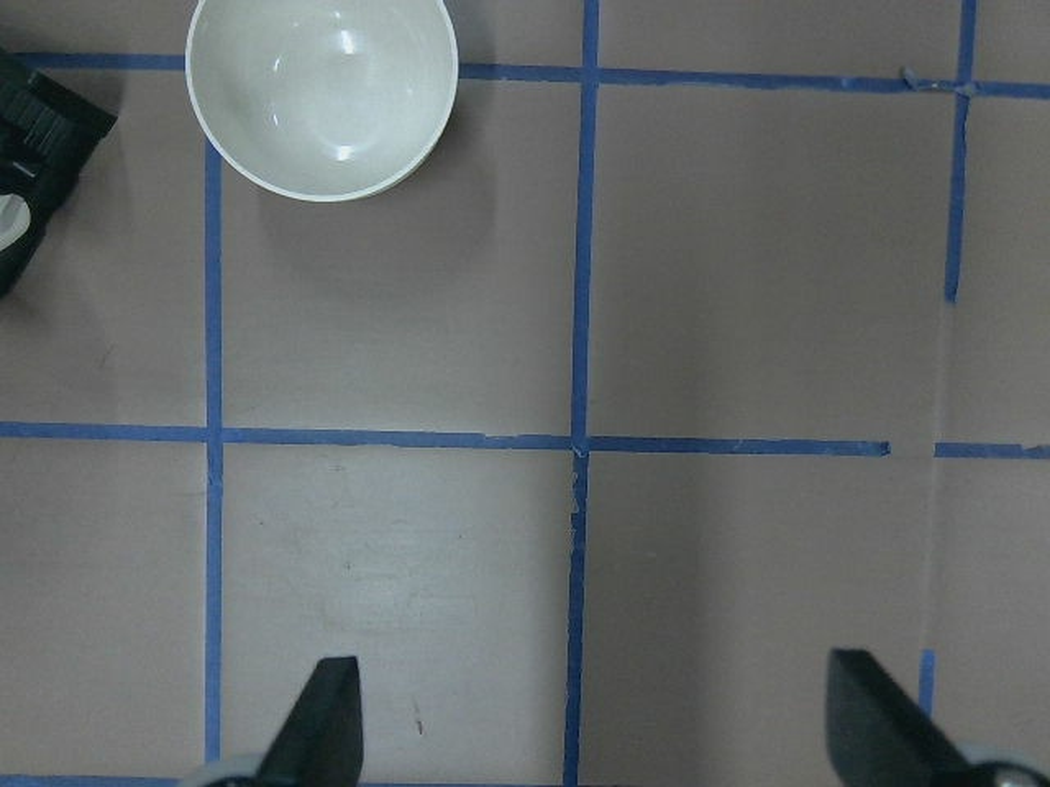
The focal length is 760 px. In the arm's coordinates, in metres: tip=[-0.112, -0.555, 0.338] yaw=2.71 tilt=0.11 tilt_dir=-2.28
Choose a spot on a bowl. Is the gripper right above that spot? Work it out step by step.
Bowl: pixel (322, 97)
Going straight down, the gripper lands at: (538, 477)
Error right in the image ≈ -0.132 m
Error up in the image ≈ 0.248 m
Image right, in the arm's axes = (cos(yaw), sin(yaw)) = (cos(2.71), sin(2.71)) = (-0.908, 0.418)
Image up, in the arm's axes = (-sin(yaw), cos(yaw)) = (-0.418, -0.908)
Move = error right × image right + error up × image up = -0.132 × (-0.908, 0.418) + 0.248 × (-0.418, -0.908) = (0.016, -0.280) m
New position = tip + move = (-0.112, -0.555) + (0.016, -0.280) = (-0.096, -0.835) m
Distance to move = √(0.016² + (-0.280)²) = 0.280 m
Lined up (within 0.02 m)? 0.280 ≥ 0.02, so no
